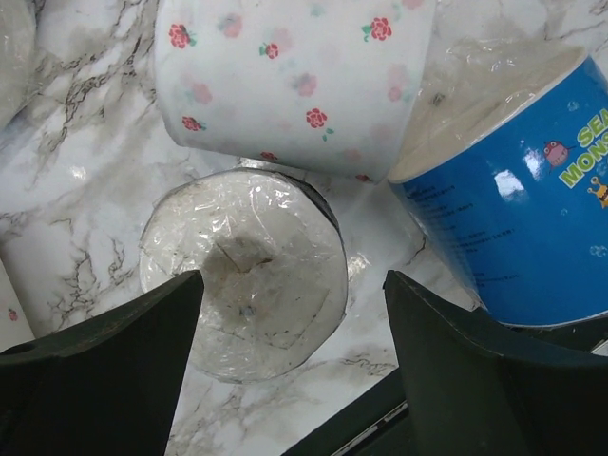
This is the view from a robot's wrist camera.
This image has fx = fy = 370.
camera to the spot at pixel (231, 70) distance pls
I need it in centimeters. 16
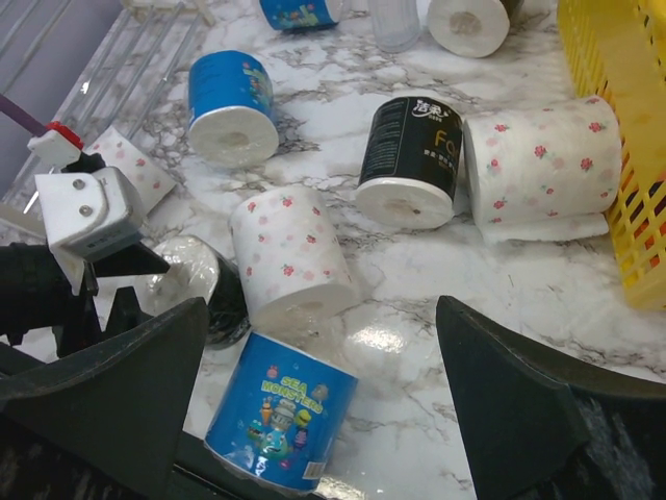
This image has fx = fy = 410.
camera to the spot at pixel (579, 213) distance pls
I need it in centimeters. 38
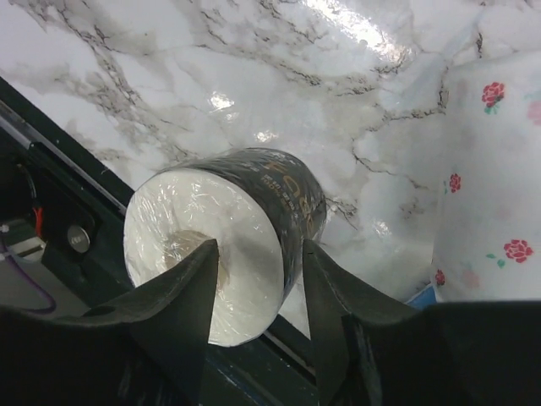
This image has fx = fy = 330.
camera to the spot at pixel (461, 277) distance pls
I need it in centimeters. 15
